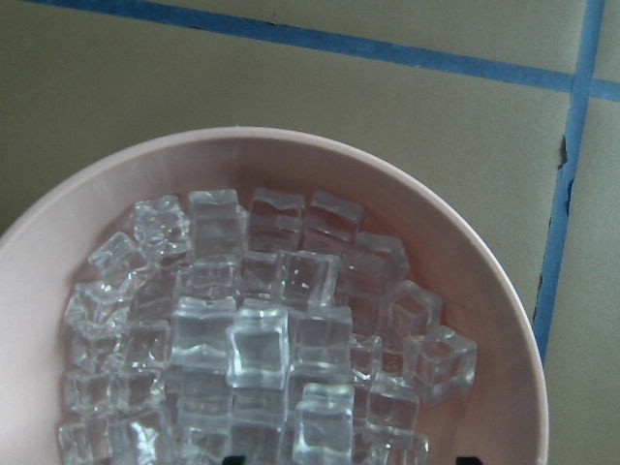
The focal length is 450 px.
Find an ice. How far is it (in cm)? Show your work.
Pixel: (440, 357)
Endpoints: (439, 325), (439, 402)
Span in pixels = 402 − 325 = 77 px
Actual span ≈ 3.1 cm
Distance = focal length × actual span ÷ span in pixels = 450 × 3.1 ÷ 77 = 18.1 cm
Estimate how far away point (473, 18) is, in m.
0.246
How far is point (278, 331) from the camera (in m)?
0.180
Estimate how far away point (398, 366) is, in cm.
19.6
